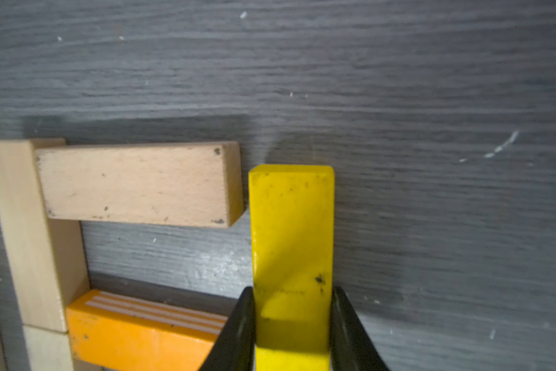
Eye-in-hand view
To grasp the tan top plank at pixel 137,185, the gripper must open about 3.0 cm.
